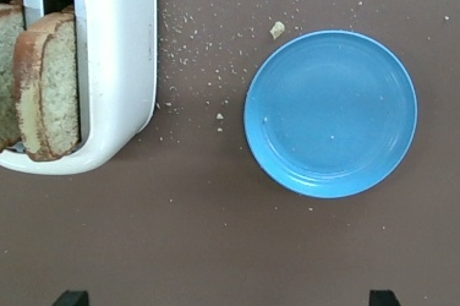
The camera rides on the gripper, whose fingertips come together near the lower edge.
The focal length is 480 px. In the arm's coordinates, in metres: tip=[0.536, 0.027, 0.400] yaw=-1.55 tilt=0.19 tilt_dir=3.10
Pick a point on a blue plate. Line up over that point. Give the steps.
Blue plate: pixel (332, 100)
Going straight down, the gripper lands at: (255, 82)
Error right in the image ~ 0.088 m
Error up in the image ~ -0.027 m
Image right, in the arm's axes = (cos(yaw), sin(yaw)) = (cos(-1.55), sin(-1.55)) = (0.021, -1.000)
Image up, in the arm's axes = (-sin(yaw), cos(yaw)) = (1.000, 0.021)
Move = error right * image right + error up * image up = 0.088 * (0.021, -1.000) + (-0.027) * (1.000, 0.021) = (-0.025, -0.089) m
Goal = tip + move = (0.536, 0.027) + (-0.025, -0.089) = (0.511, -0.062) m
Distance to move = sqrt((-0.025)**2 + (-0.089)**2) = 0.092 m
Lined up before moving (within 0.02 m)? 0.092 >= 0.02, so no
